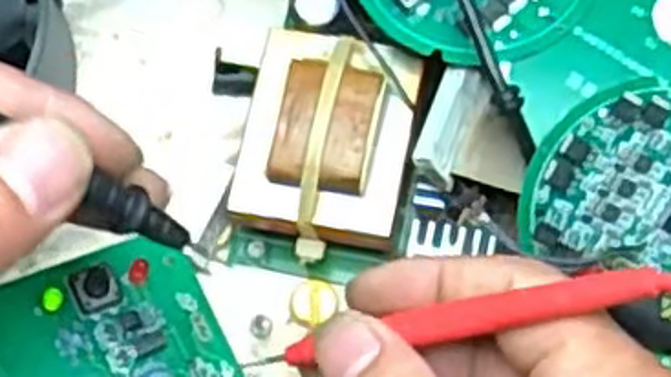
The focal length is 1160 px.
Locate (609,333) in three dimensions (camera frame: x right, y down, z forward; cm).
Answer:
(6.0, 3.2, 25.3)

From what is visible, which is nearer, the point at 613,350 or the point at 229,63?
the point at 613,350

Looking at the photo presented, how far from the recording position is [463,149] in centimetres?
32.5

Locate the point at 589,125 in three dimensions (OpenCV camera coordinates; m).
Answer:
(0.067, -0.017, 0.302)

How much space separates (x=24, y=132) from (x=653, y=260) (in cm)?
17.5

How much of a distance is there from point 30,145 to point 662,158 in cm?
16.7

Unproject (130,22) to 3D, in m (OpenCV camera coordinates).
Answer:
(-0.067, -0.054, 0.382)

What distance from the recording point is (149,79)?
1.228 ft

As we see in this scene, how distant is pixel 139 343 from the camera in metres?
0.310

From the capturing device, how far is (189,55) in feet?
1.235

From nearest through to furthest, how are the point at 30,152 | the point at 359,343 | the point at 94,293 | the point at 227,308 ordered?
the point at 30,152 < the point at 359,343 < the point at 94,293 < the point at 227,308

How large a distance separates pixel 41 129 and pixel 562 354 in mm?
120

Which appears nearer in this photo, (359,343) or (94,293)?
(359,343)

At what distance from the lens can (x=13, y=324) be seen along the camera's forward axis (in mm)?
303

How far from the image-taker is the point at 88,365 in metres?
0.304

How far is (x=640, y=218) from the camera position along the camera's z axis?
31.0 cm

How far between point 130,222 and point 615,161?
0.428ft

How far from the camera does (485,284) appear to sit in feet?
0.902

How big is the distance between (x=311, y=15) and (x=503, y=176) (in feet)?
0.252

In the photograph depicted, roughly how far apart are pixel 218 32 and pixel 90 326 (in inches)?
4.54

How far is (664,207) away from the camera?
31.0 cm

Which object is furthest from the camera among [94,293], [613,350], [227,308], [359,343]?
[227,308]

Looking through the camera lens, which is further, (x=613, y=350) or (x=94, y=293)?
(x=94, y=293)
